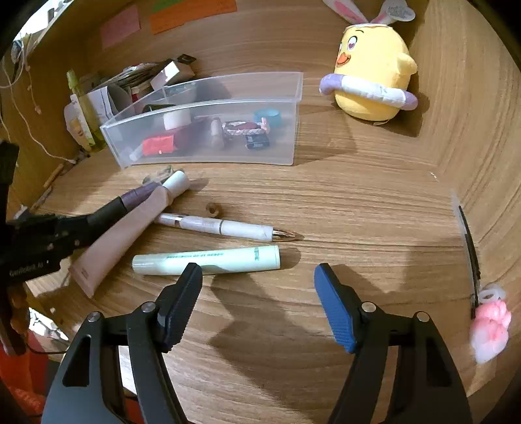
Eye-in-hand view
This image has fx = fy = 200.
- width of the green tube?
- 16mm
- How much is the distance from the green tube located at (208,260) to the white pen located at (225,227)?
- 31mm
